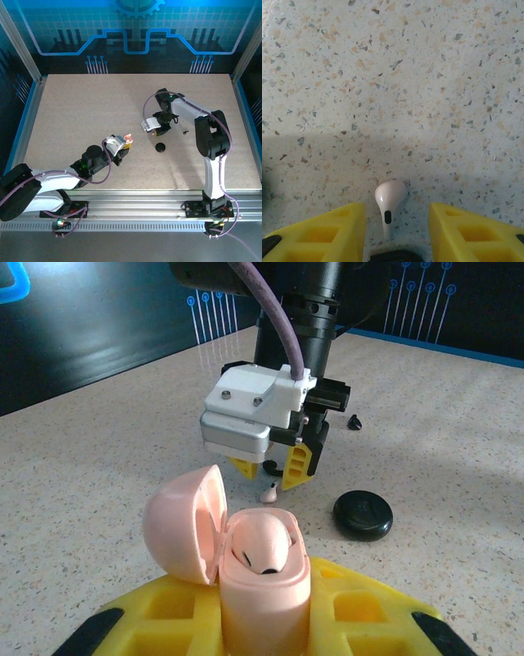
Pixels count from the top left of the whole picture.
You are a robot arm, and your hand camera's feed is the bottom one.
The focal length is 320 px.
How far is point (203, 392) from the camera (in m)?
0.499
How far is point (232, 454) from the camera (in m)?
0.192
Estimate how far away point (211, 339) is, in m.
0.697
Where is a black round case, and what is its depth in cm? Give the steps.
Location: (363, 515)
Edges: (332, 516), (392, 516)
Size in the image = 392 - 332 = 60 px
True size: about 4.8 cm
Depth = focal length * true size / size in the image = 320 * 4.8 / 60 = 25.6 cm
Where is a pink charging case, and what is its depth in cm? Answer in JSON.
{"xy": [263, 579], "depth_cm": 6.3}
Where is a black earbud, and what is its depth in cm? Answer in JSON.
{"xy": [354, 421], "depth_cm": 39.1}
